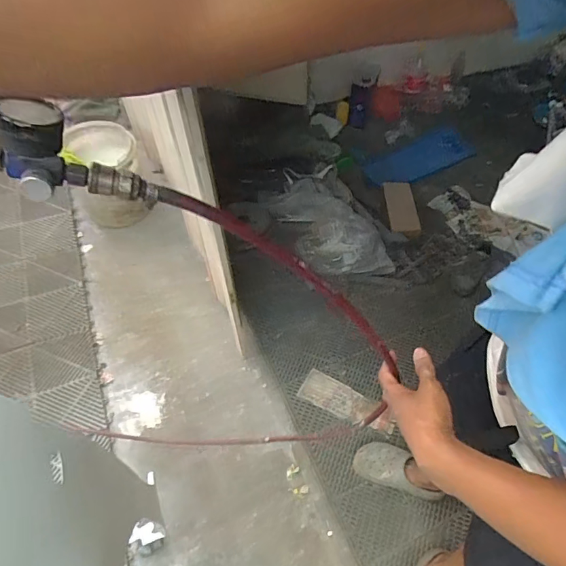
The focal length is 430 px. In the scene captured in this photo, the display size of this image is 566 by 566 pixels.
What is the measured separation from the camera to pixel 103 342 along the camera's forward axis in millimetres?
1595

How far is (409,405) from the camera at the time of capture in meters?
0.51

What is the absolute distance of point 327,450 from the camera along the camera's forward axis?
1.33 m

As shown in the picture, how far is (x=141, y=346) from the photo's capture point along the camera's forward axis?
1.60 meters

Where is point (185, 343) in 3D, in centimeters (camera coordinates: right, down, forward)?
(-35.0, 22.4, 160.3)

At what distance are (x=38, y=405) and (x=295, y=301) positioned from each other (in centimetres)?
91.1

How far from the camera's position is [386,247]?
5.791 ft

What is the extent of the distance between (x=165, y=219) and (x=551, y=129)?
164.6 centimetres

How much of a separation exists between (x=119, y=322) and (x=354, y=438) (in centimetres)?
95.0

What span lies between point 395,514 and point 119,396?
966mm

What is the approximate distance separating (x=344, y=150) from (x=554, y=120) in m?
0.89

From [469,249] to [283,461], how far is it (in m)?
1.13

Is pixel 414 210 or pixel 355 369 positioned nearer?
pixel 355 369

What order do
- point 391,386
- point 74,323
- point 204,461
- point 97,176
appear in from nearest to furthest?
point 97,176 → point 391,386 → point 204,461 → point 74,323

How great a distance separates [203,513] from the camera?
1239 millimetres

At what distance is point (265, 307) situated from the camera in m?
1.61

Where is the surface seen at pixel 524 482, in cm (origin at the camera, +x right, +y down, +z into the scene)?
(22.2, 18.3, 36.5)

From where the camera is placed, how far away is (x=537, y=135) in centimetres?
198.7

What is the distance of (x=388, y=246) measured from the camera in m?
1.77

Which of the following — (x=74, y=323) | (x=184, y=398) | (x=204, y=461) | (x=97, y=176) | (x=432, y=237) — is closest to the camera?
(x=97, y=176)

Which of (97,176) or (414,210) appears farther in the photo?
(414,210)

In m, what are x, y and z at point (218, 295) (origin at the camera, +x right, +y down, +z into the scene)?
(-0.228, 0.051, 1.598)
